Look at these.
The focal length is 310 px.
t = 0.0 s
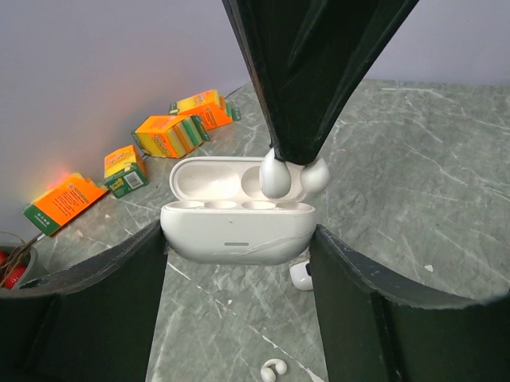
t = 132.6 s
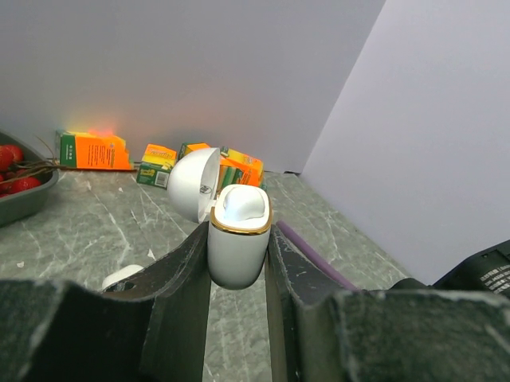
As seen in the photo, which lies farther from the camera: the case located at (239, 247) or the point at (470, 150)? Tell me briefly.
Looks like the point at (470, 150).
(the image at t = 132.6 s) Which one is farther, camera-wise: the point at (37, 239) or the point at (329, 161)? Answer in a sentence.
That would be the point at (329, 161).
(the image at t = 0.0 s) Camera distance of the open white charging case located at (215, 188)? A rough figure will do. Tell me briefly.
Close to 15 centimetres.
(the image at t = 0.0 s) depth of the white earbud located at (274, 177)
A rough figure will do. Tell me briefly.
Approximately 13 centimetres.
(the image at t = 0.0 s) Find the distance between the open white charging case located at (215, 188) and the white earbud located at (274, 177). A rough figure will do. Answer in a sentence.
I'd say 4 centimetres.
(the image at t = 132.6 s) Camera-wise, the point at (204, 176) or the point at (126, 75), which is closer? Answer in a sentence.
It looks like the point at (204, 176) is nearer.
